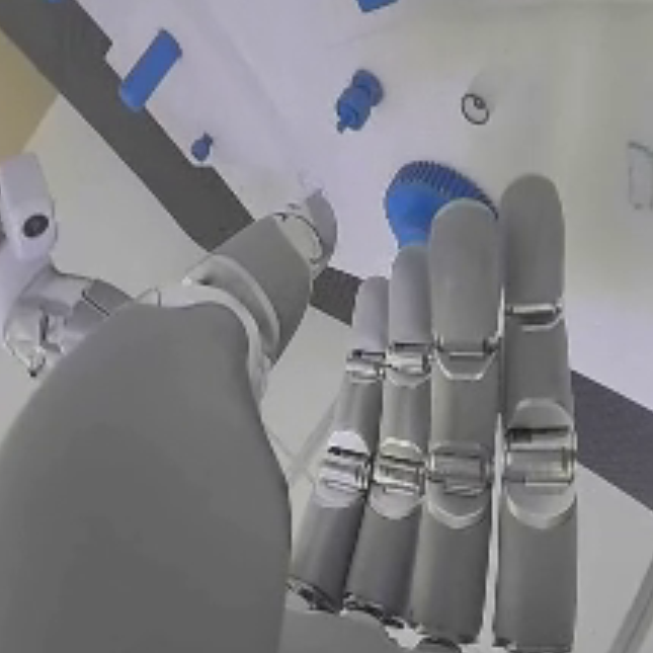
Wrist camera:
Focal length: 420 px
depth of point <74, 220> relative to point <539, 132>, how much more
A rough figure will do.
94 centimeters

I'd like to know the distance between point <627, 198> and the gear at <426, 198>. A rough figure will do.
8 centimeters

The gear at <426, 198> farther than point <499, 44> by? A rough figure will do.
6 centimeters

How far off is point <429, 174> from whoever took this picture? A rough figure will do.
17 centimeters

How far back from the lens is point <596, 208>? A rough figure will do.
12 centimeters

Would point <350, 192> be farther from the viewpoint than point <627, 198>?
yes

